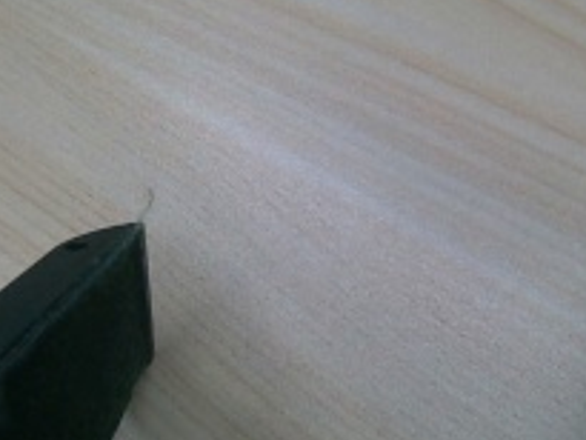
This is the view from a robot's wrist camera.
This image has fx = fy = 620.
Which one is deeper in the image, point <381, 290> or point <115, 298>? Use a full sentence.
Between point <381, 290> and point <115, 298>, the one that lies farther from the camera is point <381, 290>.
Range to point <333, 361>? Use a full sentence.
Point <333, 361> appears at a camera distance of 10.1 centimetres.
Compared with point <84, 124>, is point <373, 401> closer to the camera? (Y/N)
Y
How far is point <115, 298> away from point <84, 124>? Use a full sentence.
The straight-line distance between point <115, 298> and point <84, 124> is 6.1 centimetres.
Taking depth into account, what's the distance between point <18, 244> and point <381, 290>? Use a full sentence.
A straight line from point <18, 244> to point <381, 290> would be 6.6 centimetres long.
What is the depth value of point <110, 67>? Use a full sentence.
Point <110, 67> lies at roughly 13.4 centimetres from the camera.
From where this photo was taken, how far away is point <18, 244>? Use a full sentence.
Point <18, 244> sits 11.7 centimetres from the camera.
how far is point <110, 67> from point <373, 401> in real life
Use a full sentence.
Going straight from point <373, 401> to point <110, 67> covers 8.7 centimetres.
